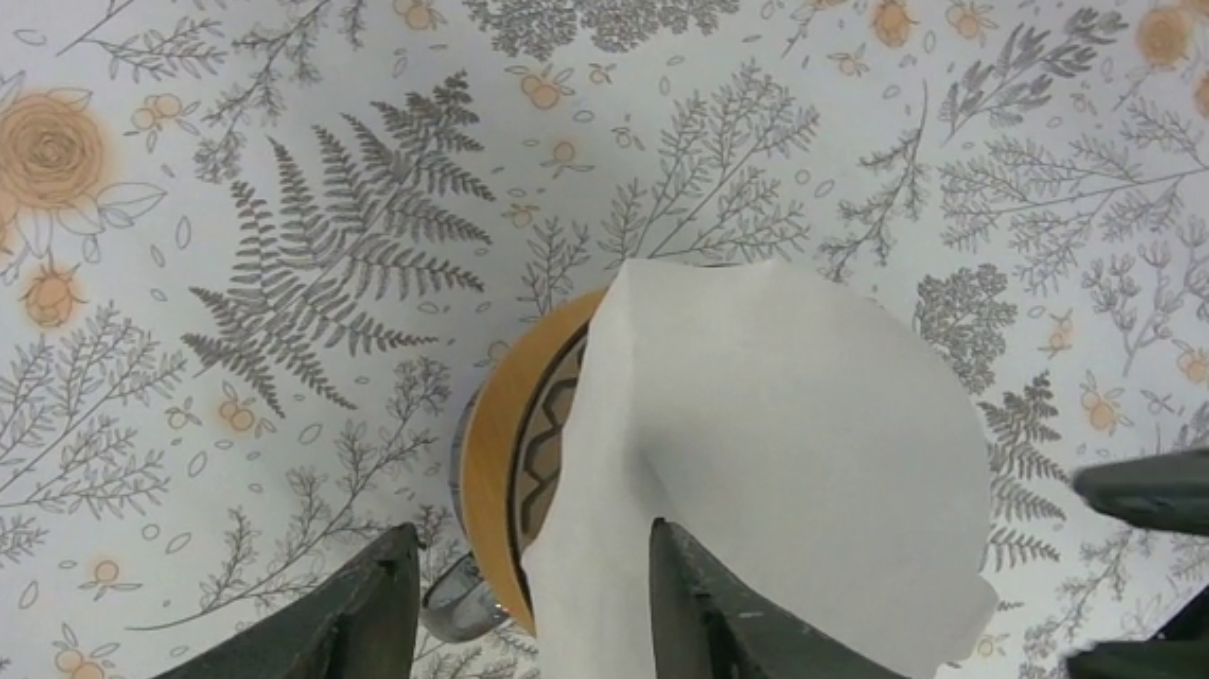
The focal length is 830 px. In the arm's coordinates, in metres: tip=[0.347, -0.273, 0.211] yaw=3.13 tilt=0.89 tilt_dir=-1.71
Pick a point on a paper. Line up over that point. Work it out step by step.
Paper: pixel (758, 410)
Going straight down, the gripper lands at: (466, 497)
Gap right in the image ≈ 0.058 m
Gap up in the image ≈ 0.028 m
Image right, in the arm's axes = (cos(yaw), sin(yaw)) = (cos(3.13), sin(3.13)) = (-1.000, 0.012)
Image up, in the arm's axes = (-sin(yaw), cos(yaw)) = (-0.012, -1.000)
Move = gap right × image right + gap up × image up = 0.058 × (-1.000, 0.012) + 0.028 × (-0.012, -1.000) = (-0.058, -0.027) m
New position = tip + move = (0.347, -0.273) + (-0.058, -0.027) = (0.289, -0.300) m
Distance to move = √((-0.058)² + (-0.027)²) = 0.064 m
Lined up before moving (within 0.02 m)? 0.064 ≥ 0.02, so no
